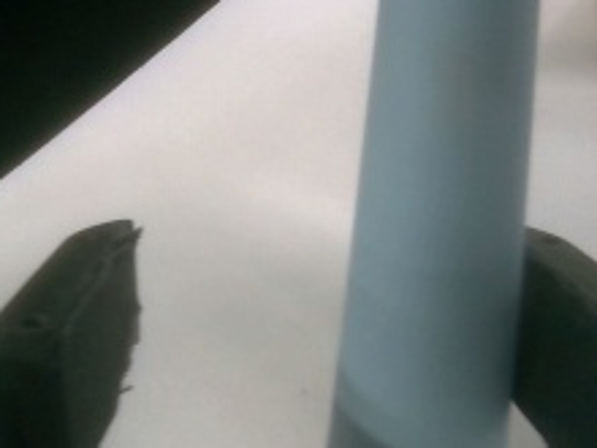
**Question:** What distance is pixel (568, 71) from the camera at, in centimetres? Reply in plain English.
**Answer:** Along the camera's viewing axis, pixel (568, 71) is 22.2 cm out.

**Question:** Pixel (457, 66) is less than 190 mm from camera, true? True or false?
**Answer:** true

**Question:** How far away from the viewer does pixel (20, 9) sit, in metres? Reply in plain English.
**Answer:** The camera sees pixel (20, 9) at a depth of 0.507 m.

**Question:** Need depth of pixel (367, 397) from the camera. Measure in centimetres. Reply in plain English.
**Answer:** Pixel (367, 397) sits 9.0 cm from the camera.

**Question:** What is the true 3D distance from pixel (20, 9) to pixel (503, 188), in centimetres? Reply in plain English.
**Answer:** Measured point to point, pixel (20, 9) and pixel (503, 188) are 53.7 cm apart.

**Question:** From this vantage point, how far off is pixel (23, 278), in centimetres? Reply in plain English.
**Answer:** The depth of pixel (23, 278) is 29.8 cm.

